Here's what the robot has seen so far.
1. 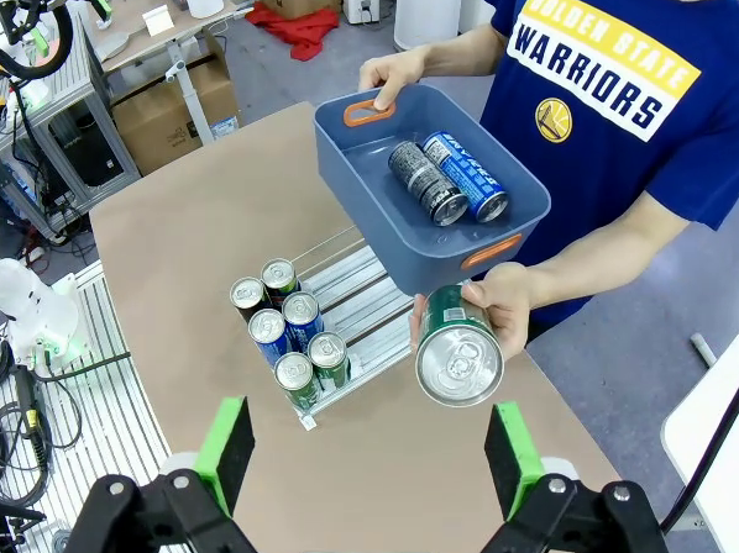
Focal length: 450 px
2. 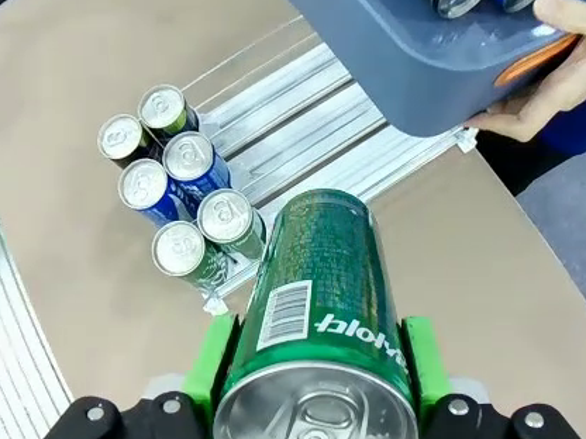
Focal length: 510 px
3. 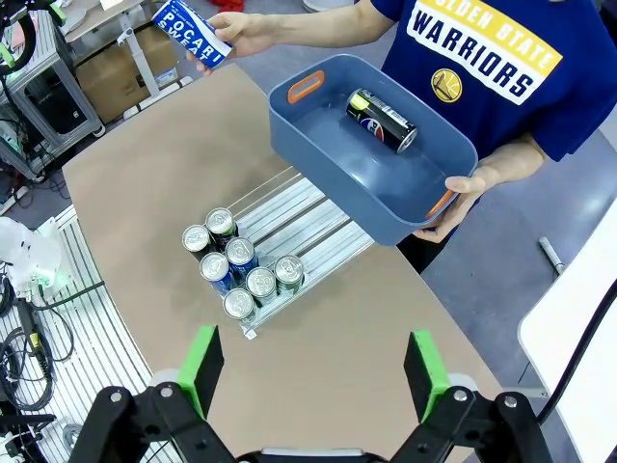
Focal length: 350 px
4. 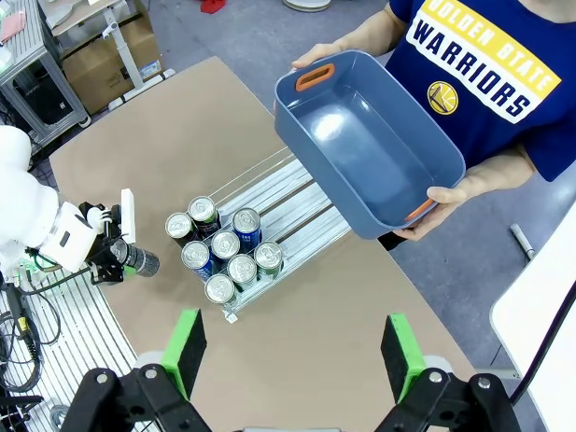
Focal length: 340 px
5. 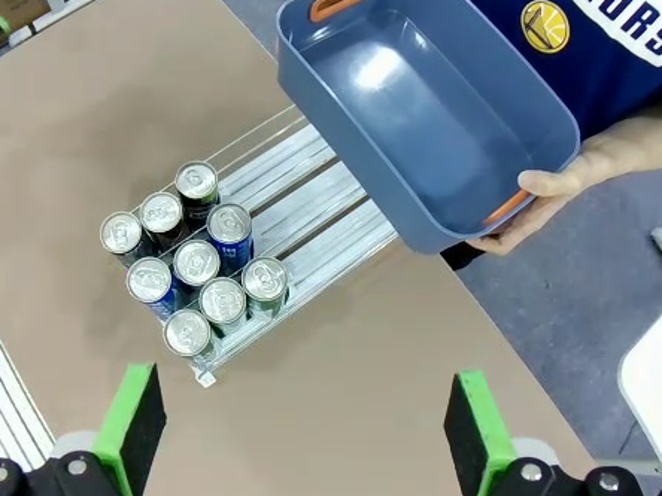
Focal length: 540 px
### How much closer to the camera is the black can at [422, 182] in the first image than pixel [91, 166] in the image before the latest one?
26.5 cm.

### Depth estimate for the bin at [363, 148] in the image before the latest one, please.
56.9 cm.

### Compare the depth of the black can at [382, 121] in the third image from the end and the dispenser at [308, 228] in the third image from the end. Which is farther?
The dispenser.

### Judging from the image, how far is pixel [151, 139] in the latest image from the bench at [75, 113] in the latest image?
14.5 cm.

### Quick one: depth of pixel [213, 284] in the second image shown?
55.4 cm.

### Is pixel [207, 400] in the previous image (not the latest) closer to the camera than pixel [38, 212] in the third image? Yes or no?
Yes.

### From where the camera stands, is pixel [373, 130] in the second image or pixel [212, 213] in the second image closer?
Pixel [212, 213] in the second image.

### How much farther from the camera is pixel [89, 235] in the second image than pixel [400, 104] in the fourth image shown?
10.5 cm.

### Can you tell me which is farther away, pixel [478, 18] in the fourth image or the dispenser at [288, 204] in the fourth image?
The dispenser at [288, 204] in the fourth image.

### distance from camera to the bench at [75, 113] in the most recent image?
78.0 cm.

